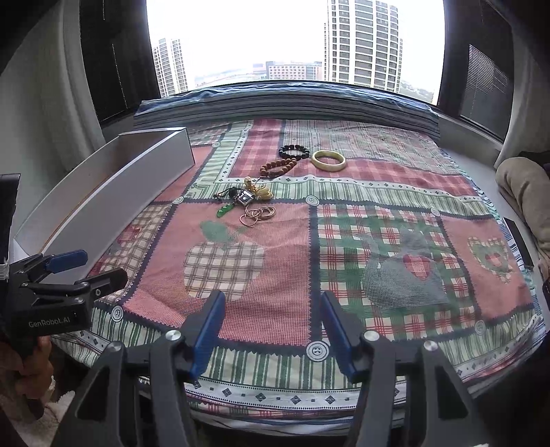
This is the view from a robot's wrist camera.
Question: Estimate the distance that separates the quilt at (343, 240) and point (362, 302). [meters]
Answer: 0.091 m.

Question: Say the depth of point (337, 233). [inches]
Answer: 11.6 in.

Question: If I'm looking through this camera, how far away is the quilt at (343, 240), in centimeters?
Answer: 28.0 cm.

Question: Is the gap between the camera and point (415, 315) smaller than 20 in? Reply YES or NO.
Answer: YES.

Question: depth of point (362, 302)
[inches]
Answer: 8.8 in.

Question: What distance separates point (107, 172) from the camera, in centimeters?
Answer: 48.3 cm.

